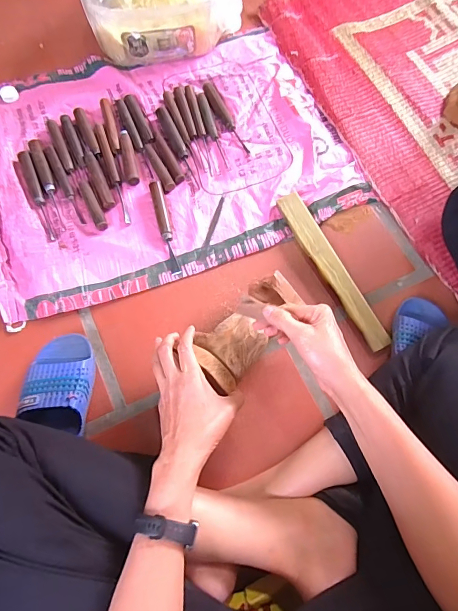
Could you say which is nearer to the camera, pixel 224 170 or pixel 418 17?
pixel 224 170

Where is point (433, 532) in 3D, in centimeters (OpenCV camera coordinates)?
(18.7, 20.8, 36.0)

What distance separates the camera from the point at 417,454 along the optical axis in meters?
0.382

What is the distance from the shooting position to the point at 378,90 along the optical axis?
757mm

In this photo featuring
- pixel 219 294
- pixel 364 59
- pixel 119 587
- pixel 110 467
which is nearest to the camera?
pixel 119 587

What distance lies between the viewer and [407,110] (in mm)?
737

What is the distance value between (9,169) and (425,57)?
83.4cm

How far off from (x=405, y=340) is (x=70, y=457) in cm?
44.8

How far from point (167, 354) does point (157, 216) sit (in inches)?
10.98

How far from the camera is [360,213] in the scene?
66.9cm

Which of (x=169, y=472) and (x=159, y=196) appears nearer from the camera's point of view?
(x=169, y=472)

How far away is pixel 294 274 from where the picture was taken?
62.5 centimetres

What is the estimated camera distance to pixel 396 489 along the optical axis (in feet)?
1.276

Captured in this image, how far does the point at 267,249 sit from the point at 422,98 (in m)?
0.448

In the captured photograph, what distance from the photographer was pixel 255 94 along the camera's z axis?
748 millimetres

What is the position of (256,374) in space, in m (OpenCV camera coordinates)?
(0.039, 0.098, 0.562)

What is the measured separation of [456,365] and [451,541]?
0.181 metres

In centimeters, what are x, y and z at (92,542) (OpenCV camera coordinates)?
(-13.0, 22.4, 37.3)

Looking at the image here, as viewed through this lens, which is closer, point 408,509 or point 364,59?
point 408,509

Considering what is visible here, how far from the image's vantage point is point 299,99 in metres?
0.744

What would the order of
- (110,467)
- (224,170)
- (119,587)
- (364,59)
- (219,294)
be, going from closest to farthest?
(119,587) → (110,467) → (219,294) → (224,170) → (364,59)

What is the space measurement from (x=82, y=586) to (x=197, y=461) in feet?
0.471

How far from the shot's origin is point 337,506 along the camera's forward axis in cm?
44.1
